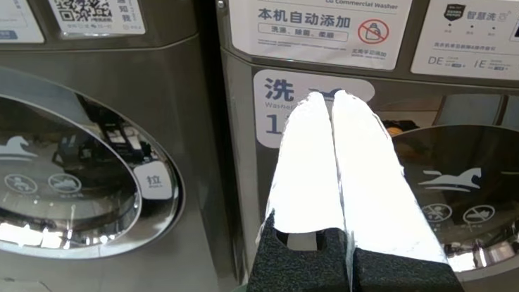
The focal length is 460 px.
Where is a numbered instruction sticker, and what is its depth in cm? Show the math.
Location: (301, 20)
Opposite edges: (230, 10), (403, 31)
Size in pixels = √((403 - 230)² + (31 - 10)²) = 174 px
Physical size ≈ 18.8 cm
Depth = focal length · physical size / size in pixels = 460 · 18.8 / 174 = 49.7 cm
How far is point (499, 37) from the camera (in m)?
0.483
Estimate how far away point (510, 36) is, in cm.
48.2
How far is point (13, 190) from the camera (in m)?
0.817
